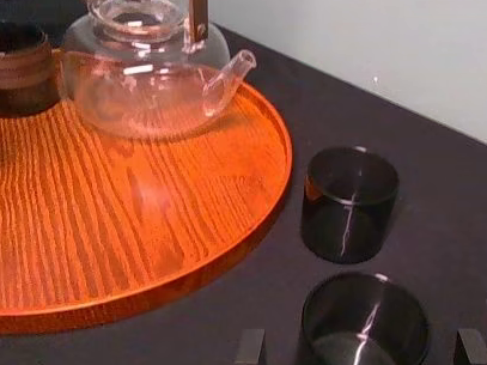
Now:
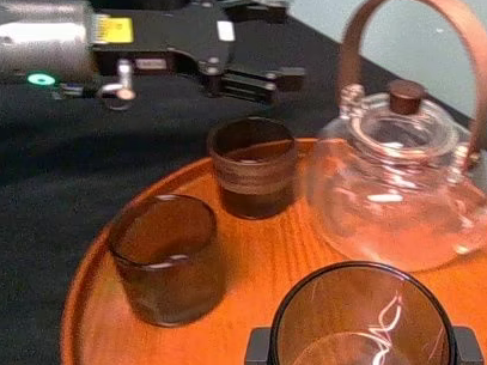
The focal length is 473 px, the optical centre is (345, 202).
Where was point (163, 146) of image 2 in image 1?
out of view
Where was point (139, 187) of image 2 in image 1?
out of view
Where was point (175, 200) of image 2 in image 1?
out of view
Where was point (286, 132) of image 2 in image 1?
[36, 30]
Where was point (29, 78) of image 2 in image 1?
out of view
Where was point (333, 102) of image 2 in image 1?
hidden
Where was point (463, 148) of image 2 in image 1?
[187, 19]
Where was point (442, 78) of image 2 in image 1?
out of view
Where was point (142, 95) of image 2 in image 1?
out of view
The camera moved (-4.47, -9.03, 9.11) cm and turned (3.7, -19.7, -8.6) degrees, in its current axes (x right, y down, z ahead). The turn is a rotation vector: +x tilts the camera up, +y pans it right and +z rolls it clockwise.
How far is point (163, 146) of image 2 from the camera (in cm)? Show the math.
Same point in image 1: out of view, so can't triangulate
Depth by eye: about 47.7 cm
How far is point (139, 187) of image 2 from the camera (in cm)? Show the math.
Same point in image 1: out of view, so can't triangulate
Depth by eye: about 42.2 cm
